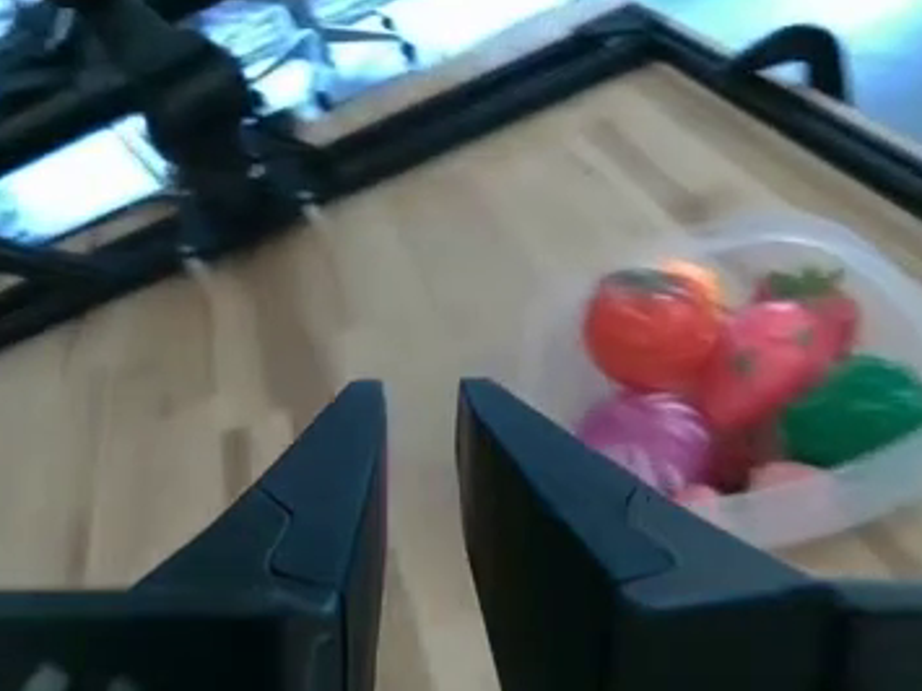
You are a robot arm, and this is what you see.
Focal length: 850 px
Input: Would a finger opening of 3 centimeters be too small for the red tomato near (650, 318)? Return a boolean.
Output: True
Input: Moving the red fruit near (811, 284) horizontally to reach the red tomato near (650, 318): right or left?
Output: left
